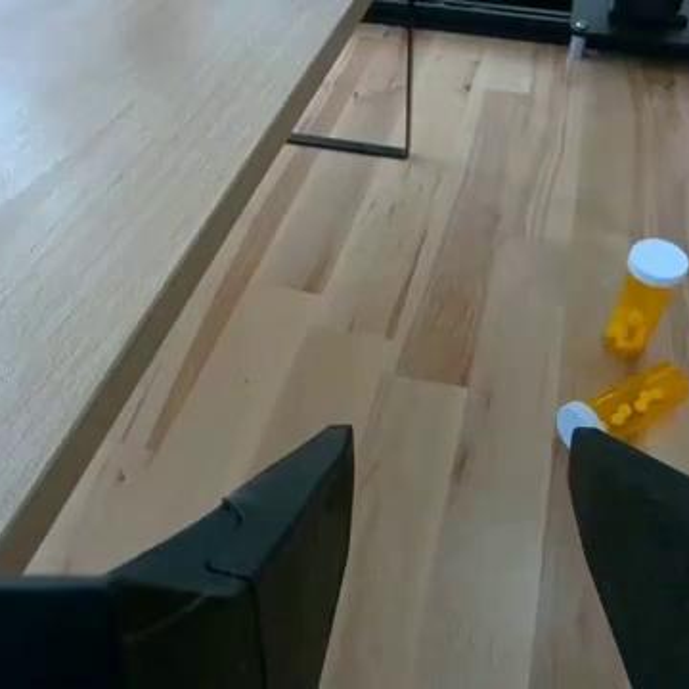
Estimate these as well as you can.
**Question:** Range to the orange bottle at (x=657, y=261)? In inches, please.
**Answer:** The distance between the lens and the orange bottle at (x=657, y=261) is 11 in.

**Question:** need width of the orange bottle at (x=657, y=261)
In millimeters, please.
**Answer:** The orange bottle at (x=657, y=261) is approximately 23 mm in width.

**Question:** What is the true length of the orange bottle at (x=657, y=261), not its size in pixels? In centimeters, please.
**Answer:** The physical length of the orange bottle at (x=657, y=261) comes to roughly 6 cm.

